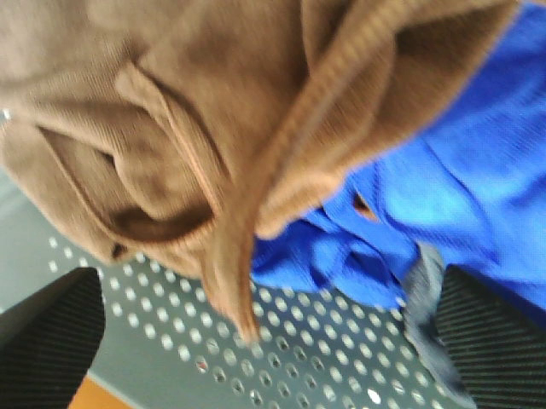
the grey perforated basket seen at (323,349) side relative to gripper (left/right) = right
the blue cloth seen at (460,187) camera distance = 17.2 cm
range to the towel seen at (213,102) from gripper tips = 9.0 cm
the blue cloth seen at (460,187) left/right of gripper = right
the blue cloth seen at (460,187) vertical alignment error from the gripper axis, hand camera = up by 1.1 cm
jaw tips to the grey perforated basket seen at (323,349) forward along the gripper's axis = 8.2 cm
fingers-to-grey perforated basket seen at (323,349) vertical offset, tool frame = down by 9.3 cm
